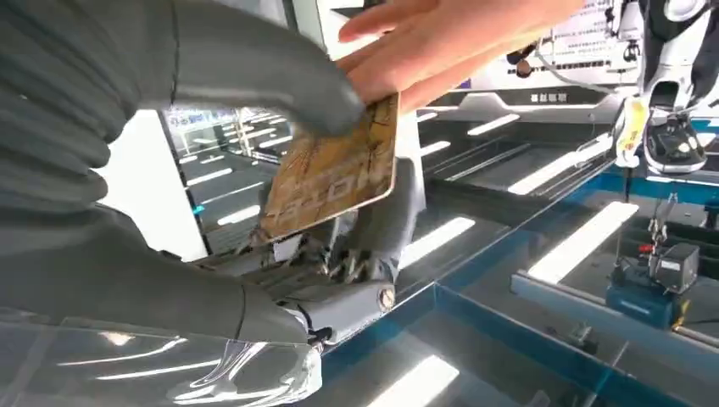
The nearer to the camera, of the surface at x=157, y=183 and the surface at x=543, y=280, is the surface at x=543, y=280.
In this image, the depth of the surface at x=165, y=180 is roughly 2.74 m.
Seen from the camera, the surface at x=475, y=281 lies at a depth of 2.66 m.
